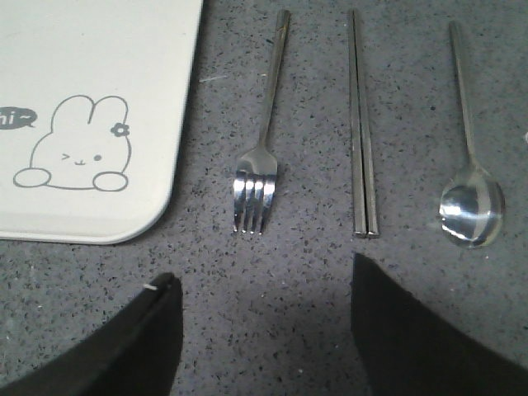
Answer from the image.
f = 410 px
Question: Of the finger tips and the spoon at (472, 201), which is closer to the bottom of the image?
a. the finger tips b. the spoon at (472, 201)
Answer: a.

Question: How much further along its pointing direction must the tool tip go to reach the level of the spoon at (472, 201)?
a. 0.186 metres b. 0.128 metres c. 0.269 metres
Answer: b.

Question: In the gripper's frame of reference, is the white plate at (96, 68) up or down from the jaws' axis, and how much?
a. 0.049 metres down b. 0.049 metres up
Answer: b.

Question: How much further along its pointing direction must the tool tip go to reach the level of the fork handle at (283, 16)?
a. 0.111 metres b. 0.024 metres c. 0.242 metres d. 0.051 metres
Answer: c.

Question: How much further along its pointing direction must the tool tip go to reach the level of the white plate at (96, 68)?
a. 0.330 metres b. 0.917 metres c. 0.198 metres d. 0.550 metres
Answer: c.

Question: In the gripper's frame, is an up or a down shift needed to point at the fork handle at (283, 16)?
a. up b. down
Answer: a.

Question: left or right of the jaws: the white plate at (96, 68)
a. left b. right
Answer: a.

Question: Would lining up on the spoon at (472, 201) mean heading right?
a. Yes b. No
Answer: a.

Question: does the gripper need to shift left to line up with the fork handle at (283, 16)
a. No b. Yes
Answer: a.

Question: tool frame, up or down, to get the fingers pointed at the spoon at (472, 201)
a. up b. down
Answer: b.

